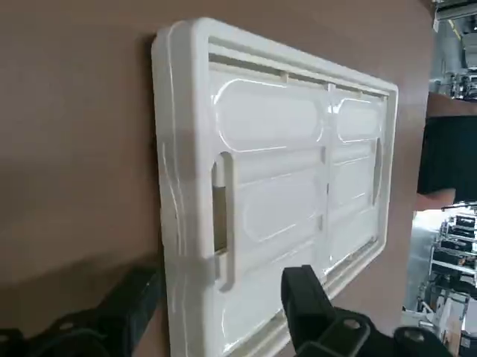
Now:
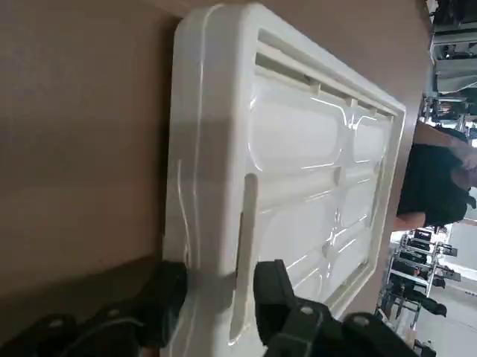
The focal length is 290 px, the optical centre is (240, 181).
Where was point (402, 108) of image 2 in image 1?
[391, 87]
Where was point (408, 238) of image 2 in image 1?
[448, 226]
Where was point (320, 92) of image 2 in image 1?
[290, 80]
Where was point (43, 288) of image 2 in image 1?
[70, 243]
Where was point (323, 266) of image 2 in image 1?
[318, 239]
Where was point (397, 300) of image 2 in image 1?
[442, 291]
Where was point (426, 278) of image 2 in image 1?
[473, 267]
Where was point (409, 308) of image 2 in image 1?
[456, 299]
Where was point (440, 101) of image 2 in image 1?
[470, 78]
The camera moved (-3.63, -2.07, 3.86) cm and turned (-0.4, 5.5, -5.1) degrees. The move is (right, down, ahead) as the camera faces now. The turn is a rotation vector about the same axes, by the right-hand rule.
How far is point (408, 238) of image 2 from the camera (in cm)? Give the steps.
Match in image 1: (448, 226)
Lens distortion: small
Without the rotation = (448, 226) rotated by (0.4, -5.5, 5.1) degrees = (404, 237)
Disparity in x = 404 - 408 = -4 px, too small to triangulate
Depth ≈ 620.9 cm
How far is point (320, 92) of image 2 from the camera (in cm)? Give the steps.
Match in image 1: (290, 80)
Lens distortion: small
Without the rotation = (290, 80) rotated by (0.4, -5.5, 5.1) degrees = (271, 83)
Disparity in x = 271 - 320 = -49 px
Pixels from centre = 271 - 240 = 31 px
Depth = (focal length * move right - pixels from centre * move ahead) / disparity = (290 * (-3.63) - 31 * 3.86) / (-49) = (-1052.7 - 119.66) / (-49) = -1172.36 / (-49) = 23.9 cm
